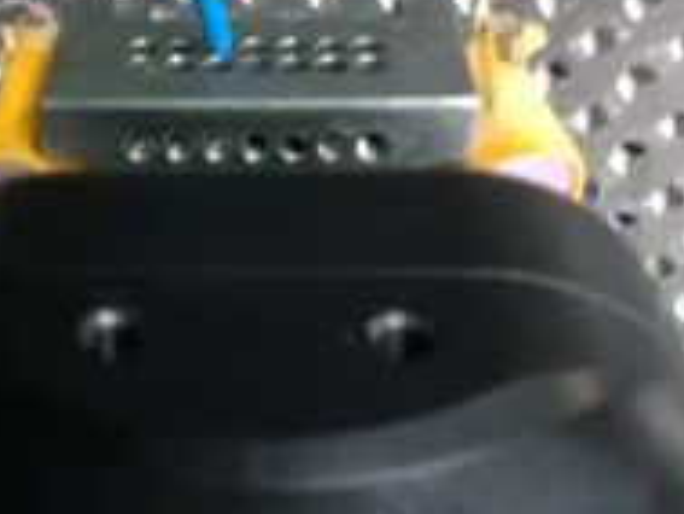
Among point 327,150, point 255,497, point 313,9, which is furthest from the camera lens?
point 313,9

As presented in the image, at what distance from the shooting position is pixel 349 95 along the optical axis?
119 mm

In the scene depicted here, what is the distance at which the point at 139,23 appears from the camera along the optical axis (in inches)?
5.11

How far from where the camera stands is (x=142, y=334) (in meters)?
0.07

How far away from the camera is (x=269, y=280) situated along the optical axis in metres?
0.08

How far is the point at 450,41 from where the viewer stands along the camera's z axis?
129mm

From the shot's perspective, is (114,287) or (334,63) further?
(334,63)

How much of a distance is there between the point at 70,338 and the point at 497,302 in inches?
1.21

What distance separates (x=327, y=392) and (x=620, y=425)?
20mm

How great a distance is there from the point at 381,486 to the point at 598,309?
0.95 inches

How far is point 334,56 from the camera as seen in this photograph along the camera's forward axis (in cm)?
12.6

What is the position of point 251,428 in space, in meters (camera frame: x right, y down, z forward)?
(-0.006, 0.011, 0.069)

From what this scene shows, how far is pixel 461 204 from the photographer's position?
0.09 meters

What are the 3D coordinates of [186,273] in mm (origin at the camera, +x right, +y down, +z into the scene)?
(-12, 1, 80)

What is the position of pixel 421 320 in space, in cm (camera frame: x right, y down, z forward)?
(0.6, 0.4, 7.8)

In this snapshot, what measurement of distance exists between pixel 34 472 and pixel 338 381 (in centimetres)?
2.1

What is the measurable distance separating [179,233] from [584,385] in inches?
1.26

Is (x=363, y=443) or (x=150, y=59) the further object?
(x=150, y=59)

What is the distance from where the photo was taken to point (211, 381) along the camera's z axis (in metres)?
0.07

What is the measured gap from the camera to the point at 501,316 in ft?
0.26

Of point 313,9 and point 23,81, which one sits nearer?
point 23,81

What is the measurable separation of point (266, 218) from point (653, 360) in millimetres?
31

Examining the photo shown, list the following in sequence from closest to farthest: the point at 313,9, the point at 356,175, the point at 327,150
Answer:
1. the point at 356,175
2. the point at 327,150
3. the point at 313,9
